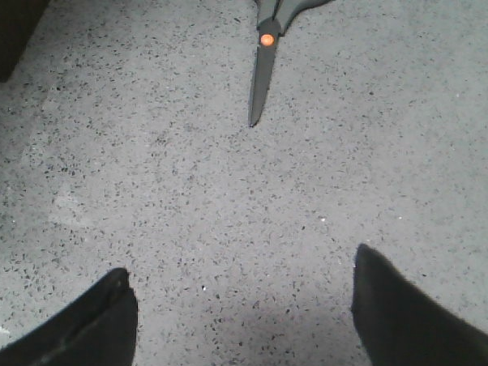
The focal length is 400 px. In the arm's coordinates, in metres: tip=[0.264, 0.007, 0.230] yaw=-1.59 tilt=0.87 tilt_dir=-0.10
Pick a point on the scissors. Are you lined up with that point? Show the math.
Scissors: at (276, 14)
Spot straight below the gripper: (227, 348)
Offset right in the image ≈ 0.039 m
Offset up in the image ≈ 0.258 m
Image right, in the arm's axes = (cos(yaw), sin(yaw)) = (cos(-1.59), sin(-1.59)) = (-0.019, -1.000)
Image up, in the arm's axes = (-sin(yaw), cos(yaw)) = (1.000, -0.019)
Move = offset right × image right + offset up × image up = 0.039 × (-0.019, -1.000) + 0.258 × (1.000, -0.019) = (0.257, -0.044) m
Target = tip + move = (0.264, 0.007) + (0.257, -0.044) = (0.521, -0.037) m
Distance to move = √(0.257² + (-0.044)²) = 0.261 m
Lined up (within 0.02 m)? 0.261 ≥ 0.02, so no
